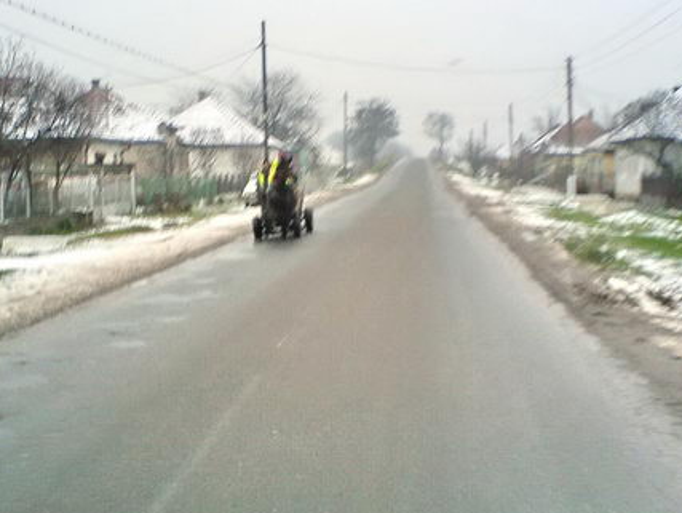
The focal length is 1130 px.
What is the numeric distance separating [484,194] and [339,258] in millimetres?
38315

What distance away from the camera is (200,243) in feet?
85.1

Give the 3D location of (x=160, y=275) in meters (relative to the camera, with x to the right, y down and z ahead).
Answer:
(-2.99, 0.32, 18.61)

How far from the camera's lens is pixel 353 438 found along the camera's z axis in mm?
7095

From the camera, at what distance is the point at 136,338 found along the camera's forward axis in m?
11.6

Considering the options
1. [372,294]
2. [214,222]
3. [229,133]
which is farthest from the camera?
[229,133]

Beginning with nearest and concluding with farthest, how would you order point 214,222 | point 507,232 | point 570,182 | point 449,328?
1. point 449,328
2. point 507,232
3. point 214,222
4. point 570,182

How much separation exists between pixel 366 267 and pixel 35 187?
1650 cm

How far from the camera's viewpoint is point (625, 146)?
5340cm

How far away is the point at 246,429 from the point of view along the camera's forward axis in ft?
24.3

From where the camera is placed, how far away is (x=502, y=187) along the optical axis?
232 ft

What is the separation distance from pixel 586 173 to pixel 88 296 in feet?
203

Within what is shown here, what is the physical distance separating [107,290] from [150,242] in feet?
34.0

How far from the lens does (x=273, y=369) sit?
31.5 ft

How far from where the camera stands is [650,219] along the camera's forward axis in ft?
109

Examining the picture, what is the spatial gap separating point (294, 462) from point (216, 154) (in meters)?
65.9

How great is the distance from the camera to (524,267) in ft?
63.2

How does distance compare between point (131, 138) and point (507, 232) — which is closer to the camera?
point (507, 232)

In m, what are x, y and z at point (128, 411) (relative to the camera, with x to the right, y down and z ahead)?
(-1.51, 1.10, 8.00)

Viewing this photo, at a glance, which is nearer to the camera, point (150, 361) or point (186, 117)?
point (150, 361)

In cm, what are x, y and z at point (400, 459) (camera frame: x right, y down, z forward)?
(34, 118, 655)

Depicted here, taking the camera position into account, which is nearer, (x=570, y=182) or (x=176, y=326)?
(x=176, y=326)

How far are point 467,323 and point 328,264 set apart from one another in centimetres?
745
